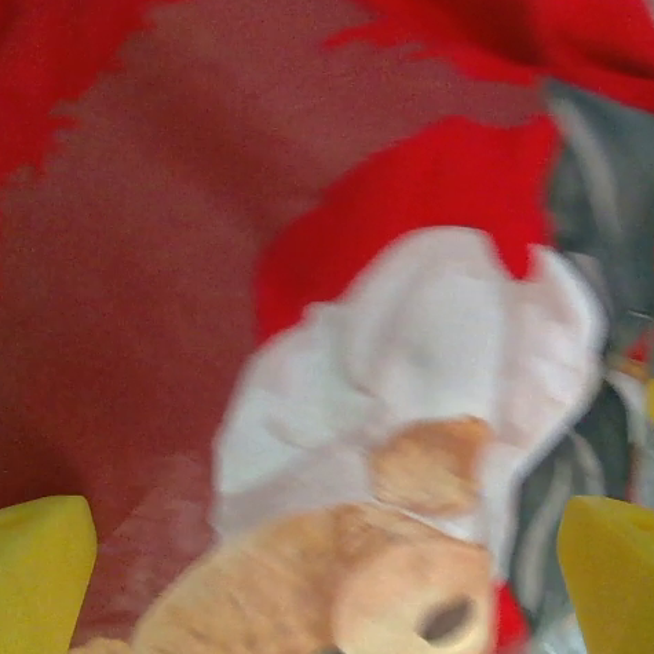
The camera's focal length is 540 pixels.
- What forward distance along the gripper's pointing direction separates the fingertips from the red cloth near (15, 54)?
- Approx. 0.9 in.
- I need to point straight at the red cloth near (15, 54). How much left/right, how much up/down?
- Shift it 1.9 in left and 2.9 in up.
